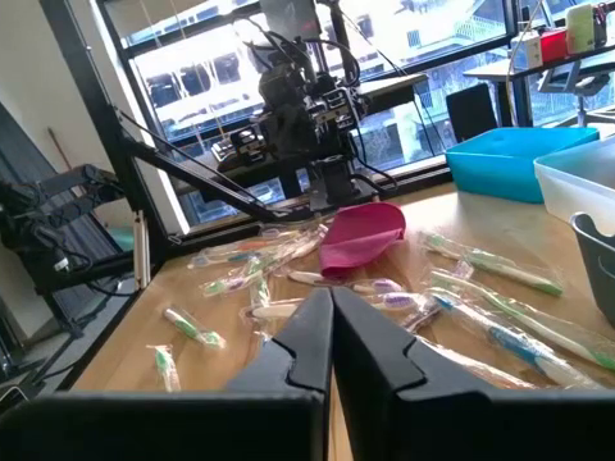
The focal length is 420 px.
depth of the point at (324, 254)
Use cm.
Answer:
55.2
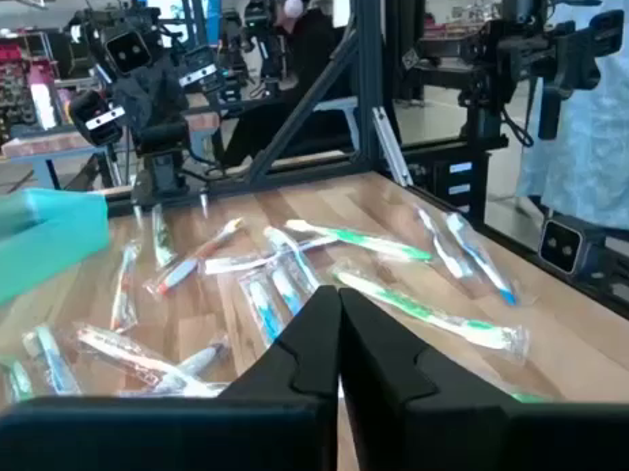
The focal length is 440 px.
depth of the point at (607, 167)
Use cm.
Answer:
210.1
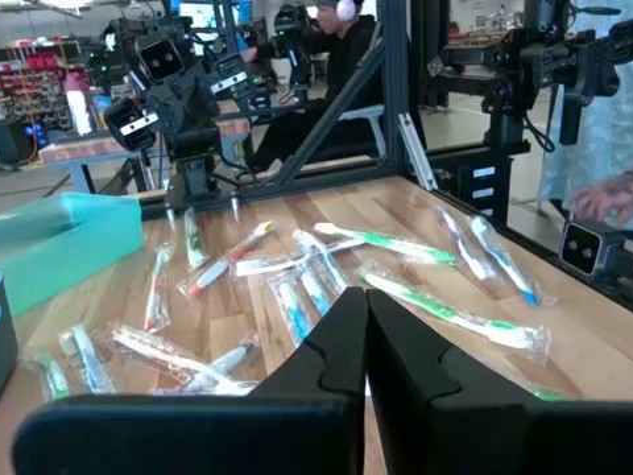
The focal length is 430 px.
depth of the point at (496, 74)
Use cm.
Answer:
80.0
